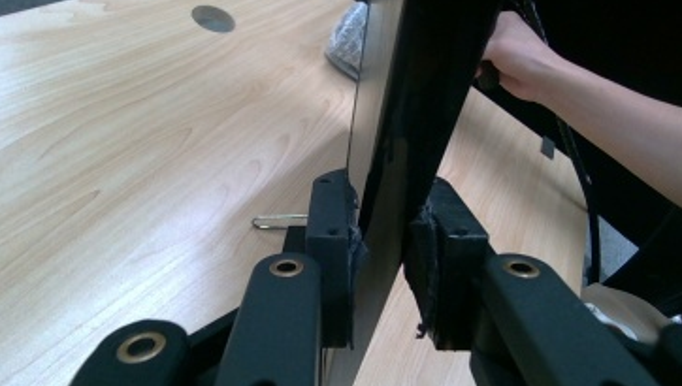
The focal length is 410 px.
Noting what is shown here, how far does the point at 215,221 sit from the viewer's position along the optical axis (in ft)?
1.05

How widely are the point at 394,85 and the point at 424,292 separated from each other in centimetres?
4.2

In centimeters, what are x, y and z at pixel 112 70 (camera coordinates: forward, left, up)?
(36.6, 20.6, 11.0)

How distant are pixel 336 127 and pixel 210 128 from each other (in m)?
0.14

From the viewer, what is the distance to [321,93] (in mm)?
466

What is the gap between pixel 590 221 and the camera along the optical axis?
551mm

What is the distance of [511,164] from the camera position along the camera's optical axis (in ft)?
1.77

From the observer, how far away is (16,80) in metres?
0.32

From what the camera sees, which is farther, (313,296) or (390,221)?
(390,221)

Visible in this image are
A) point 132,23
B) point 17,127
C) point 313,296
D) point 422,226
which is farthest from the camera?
point 132,23

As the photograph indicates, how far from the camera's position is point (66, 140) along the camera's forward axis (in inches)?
12.15

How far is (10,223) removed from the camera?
0.26m

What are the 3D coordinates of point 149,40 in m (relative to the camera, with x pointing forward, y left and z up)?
(0.408, 0.191, 0.153)

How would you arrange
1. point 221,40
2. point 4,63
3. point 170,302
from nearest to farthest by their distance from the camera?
point 170,302 < point 4,63 < point 221,40

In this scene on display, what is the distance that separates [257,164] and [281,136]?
0.05 meters

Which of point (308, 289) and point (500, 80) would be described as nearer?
point (308, 289)

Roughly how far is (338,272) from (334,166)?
0.33m

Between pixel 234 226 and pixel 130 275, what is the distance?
0.08 m

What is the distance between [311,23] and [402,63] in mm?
520

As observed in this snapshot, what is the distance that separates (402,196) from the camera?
8.6cm

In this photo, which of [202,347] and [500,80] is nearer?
[202,347]

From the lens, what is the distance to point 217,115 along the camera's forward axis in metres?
0.38

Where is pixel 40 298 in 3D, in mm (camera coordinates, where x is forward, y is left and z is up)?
(242, 181, -64)
